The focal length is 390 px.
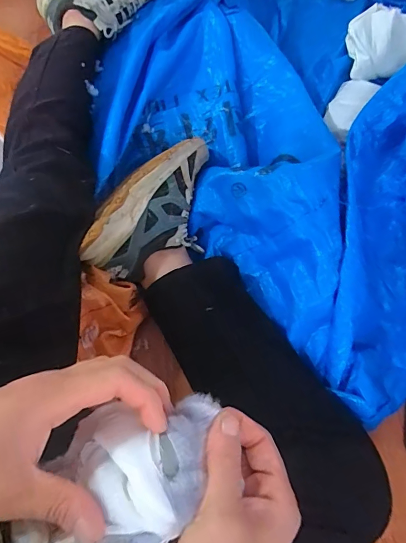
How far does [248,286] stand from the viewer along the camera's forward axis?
0.606 meters

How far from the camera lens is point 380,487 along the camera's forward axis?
0.410 m

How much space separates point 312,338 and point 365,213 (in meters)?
0.212

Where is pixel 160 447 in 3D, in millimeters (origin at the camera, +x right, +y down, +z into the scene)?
(-26, 106, 241)

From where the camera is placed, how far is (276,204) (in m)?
0.533

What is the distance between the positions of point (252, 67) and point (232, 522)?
2.188 feet

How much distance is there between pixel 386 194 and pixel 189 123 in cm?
34.5

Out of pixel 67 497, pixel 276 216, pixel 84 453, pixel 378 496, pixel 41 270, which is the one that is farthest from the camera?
pixel 276 216

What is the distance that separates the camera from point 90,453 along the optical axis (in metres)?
0.252

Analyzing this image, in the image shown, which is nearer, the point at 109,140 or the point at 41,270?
the point at 41,270

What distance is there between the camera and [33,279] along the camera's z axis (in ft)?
1.495

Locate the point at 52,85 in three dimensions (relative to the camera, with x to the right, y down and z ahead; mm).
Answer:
(-246, -304, 598)

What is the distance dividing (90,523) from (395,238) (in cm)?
57.2

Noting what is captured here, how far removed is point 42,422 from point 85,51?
64.1 centimetres

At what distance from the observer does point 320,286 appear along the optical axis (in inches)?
21.09

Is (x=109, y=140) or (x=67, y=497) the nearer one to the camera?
(x=67, y=497)

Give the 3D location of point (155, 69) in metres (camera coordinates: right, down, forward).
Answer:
(-0.083, -0.350, 0.642)

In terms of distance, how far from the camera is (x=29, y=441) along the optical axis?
0.216 metres

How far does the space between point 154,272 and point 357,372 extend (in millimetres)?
298

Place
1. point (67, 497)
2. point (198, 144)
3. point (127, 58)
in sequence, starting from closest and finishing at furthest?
point (67, 497) < point (198, 144) < point (127, 58)

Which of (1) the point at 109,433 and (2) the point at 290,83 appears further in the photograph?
(2) the point at 290,83

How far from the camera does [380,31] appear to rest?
0.625 meters

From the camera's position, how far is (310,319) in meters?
0.546
